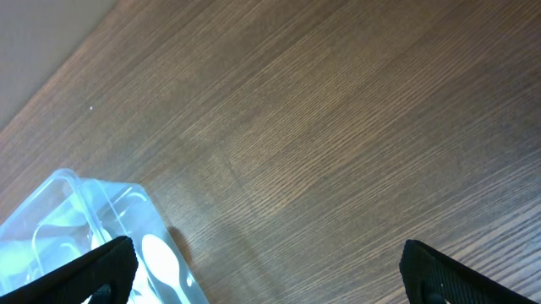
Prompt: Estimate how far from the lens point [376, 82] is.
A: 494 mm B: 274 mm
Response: B

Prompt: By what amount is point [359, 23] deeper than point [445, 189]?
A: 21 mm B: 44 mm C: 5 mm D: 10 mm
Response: B

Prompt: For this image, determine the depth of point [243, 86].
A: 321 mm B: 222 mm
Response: A

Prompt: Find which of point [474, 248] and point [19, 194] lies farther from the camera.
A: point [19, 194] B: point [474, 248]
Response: A

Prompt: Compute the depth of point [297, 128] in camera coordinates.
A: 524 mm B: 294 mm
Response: B

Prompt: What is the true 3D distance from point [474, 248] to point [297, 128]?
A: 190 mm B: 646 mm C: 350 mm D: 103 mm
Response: A

